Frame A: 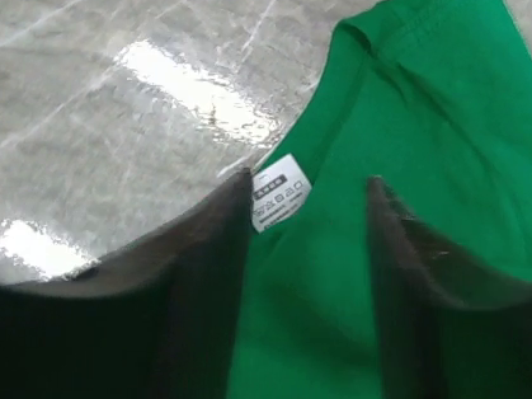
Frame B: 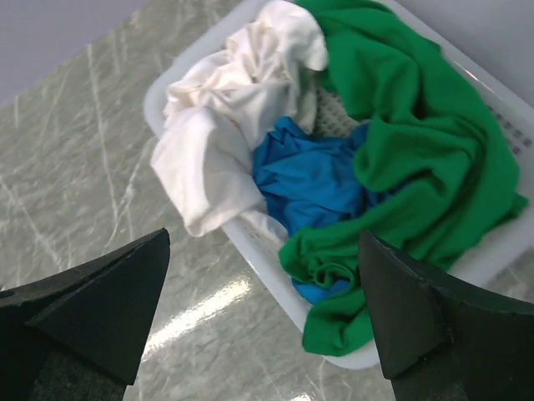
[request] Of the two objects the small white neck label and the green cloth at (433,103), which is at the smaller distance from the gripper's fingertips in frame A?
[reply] the small white neck label
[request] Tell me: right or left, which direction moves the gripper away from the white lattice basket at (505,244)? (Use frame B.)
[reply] left
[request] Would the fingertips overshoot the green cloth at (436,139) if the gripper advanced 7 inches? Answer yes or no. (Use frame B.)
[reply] yes
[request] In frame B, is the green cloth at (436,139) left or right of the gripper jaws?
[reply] right
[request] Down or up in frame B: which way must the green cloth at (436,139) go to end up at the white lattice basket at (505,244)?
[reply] down
